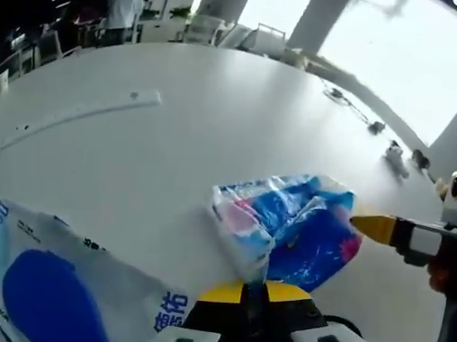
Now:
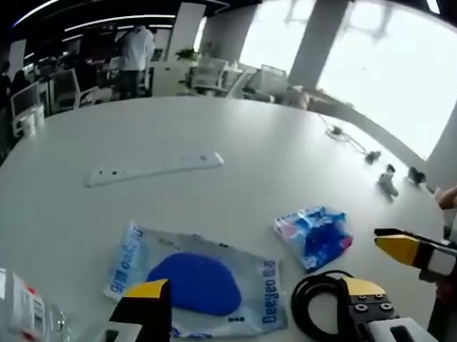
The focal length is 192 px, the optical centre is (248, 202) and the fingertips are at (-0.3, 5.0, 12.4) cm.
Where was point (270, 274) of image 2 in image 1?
[171, 324]
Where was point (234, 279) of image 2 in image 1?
[100, 315]
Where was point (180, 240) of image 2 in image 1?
[39, 226]
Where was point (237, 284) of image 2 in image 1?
[106, 327]
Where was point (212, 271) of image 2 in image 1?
[65, 292]
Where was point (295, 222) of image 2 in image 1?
[258, 199]
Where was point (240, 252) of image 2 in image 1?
[120, 264]
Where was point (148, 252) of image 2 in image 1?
[10, 242]
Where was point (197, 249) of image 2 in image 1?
[58, 247]
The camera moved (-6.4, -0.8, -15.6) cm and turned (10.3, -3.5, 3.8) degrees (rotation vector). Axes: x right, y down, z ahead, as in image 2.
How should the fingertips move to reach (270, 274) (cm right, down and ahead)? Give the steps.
Match in image 1: (171, 324)
Lens distortion: too large to triangulate
Depth by eye ≈ 23.4 cm
Right of the camera ≈ 2.8 cm
Down from the camera ≈ 9.3 cm
Offset = (right, down, depth) - fingertips = (2.8, 9.3, 23.4) - (-0.3, 5.0, 12.4) = (3.1, 4.3, 11.0) cm
Between the fingers? no
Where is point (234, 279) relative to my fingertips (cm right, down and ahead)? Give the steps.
Match in image 1: (100, 315)
Lens distortion: too large to triangulate
Depth by eye ≈ 22.3 cm
Right of the camera ≈ -1.8 cm
Down from the camera ≈ 9.6 cm
Offset = (right, down, depth) - fingertips = (-1.8, 9.6, 22.3) - (-0.3, 5.0, 12.4) = (-1.5, 4.6, 9.9) cm
Between the fingers? no
